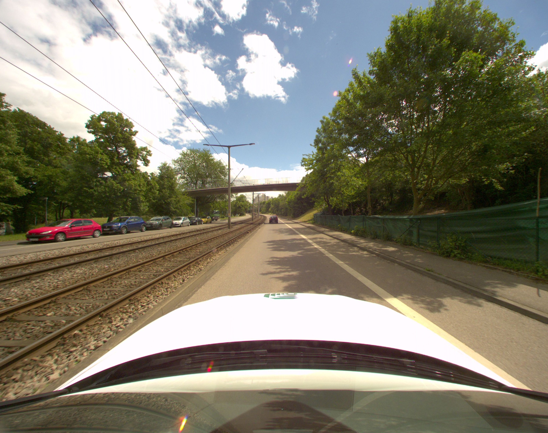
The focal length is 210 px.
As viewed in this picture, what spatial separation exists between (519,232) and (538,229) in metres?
0.34

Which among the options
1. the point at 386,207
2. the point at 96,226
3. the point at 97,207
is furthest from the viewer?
the point at 386,207

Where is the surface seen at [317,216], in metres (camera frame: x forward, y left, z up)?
(28.96, -5.60, -0.19)

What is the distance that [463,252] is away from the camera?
6.37 meters

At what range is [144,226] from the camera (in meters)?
20.7

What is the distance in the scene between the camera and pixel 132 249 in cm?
1022

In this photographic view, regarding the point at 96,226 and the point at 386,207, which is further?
the point at 386,207

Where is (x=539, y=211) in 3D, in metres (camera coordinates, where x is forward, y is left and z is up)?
(4.55, -5.79, 0.08)

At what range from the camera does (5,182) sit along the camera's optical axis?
12.0 m

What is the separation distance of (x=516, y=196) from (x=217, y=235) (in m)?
26.3

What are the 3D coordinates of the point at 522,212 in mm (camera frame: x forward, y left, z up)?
(4886, -5827, 67)

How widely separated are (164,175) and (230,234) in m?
21.2

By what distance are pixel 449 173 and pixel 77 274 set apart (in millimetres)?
13047

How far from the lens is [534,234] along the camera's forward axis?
15.3 feet

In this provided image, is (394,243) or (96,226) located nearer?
(394,243)

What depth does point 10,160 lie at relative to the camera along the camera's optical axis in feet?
40.7

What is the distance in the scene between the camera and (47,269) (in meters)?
5.87

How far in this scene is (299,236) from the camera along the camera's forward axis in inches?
622

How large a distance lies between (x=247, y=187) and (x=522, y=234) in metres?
37.8

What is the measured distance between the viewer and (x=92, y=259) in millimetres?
7257

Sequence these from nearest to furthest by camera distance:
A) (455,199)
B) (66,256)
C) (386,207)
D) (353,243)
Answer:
1. (66,256)
2. (353,243)
3. (455,199)
4. (386,207)

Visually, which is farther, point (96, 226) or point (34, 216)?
point (34, 216)

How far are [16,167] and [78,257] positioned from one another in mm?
10461
